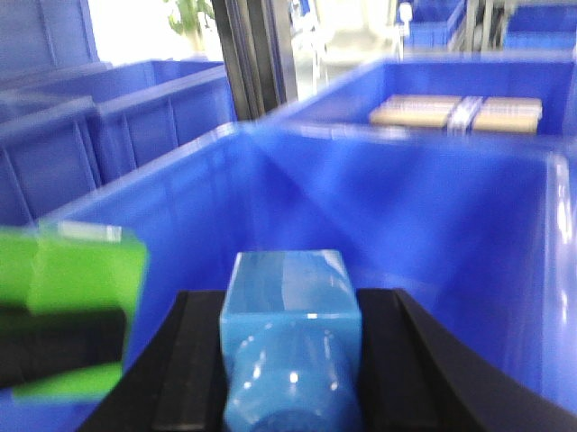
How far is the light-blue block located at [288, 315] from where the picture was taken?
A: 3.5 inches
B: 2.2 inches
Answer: A
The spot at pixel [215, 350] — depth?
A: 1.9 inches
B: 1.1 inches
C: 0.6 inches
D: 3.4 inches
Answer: D
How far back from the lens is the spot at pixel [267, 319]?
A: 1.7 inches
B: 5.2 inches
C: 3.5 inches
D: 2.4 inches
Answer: C
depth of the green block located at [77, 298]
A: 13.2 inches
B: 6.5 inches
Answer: B
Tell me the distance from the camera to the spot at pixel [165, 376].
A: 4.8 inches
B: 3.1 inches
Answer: B
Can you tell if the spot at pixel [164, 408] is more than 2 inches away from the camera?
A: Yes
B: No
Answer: A
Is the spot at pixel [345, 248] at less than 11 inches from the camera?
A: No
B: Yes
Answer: A
